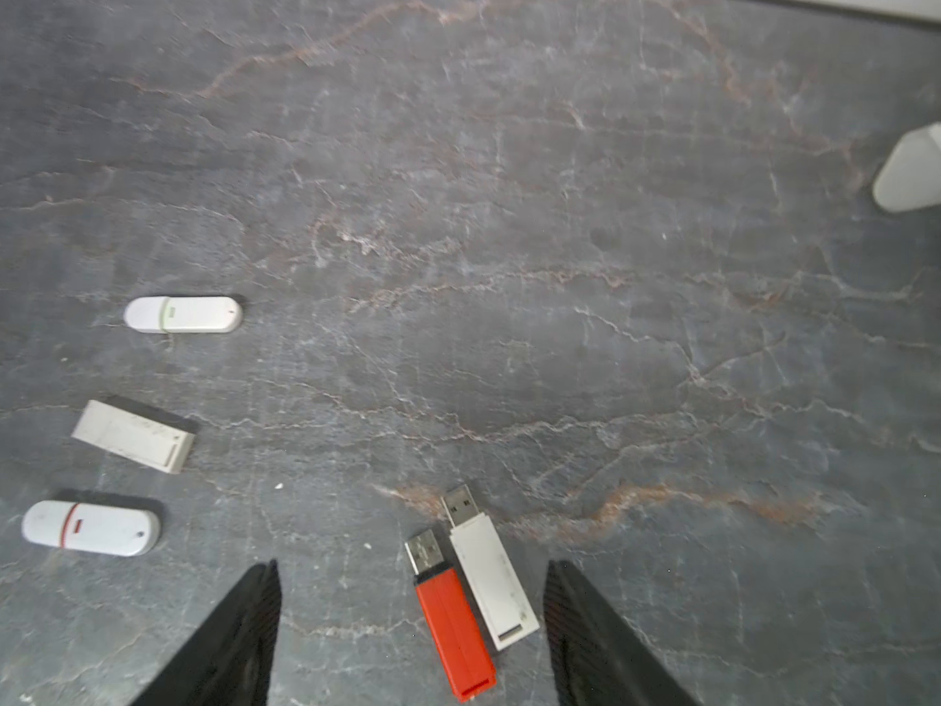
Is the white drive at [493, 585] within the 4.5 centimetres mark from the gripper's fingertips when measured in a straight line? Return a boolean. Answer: false
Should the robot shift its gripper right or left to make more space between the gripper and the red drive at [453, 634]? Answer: left
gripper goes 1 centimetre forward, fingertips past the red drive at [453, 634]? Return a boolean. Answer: false
